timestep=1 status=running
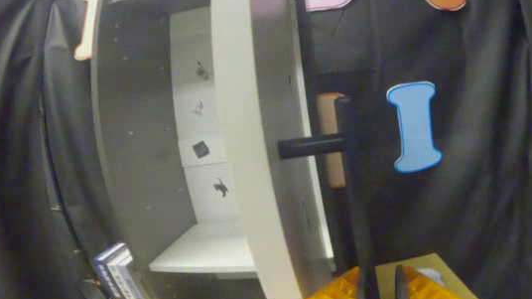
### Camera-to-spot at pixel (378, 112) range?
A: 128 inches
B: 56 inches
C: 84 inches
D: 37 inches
D

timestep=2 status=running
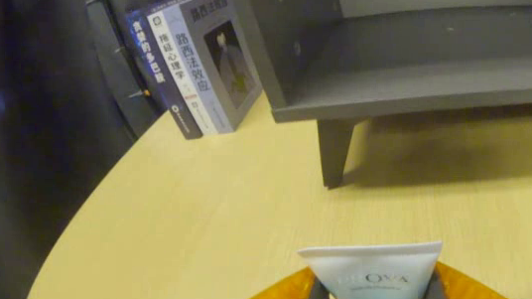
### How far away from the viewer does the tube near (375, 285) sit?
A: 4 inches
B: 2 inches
A

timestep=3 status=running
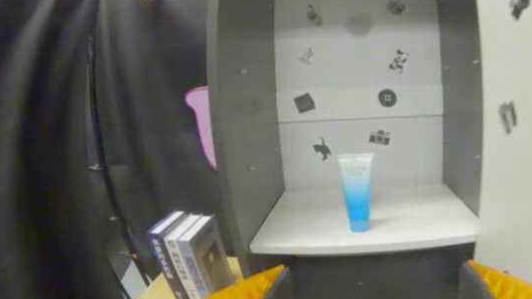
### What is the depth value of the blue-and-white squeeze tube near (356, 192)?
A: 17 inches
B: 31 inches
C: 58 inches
A

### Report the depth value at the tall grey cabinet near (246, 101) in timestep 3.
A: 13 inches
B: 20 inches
B

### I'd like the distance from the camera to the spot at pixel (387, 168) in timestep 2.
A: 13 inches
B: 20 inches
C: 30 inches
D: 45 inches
A

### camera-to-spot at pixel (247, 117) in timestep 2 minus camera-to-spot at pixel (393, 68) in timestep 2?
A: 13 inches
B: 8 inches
A

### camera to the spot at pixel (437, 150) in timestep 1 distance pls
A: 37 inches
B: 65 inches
A

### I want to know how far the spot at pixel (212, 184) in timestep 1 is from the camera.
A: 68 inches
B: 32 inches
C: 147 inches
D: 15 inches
B

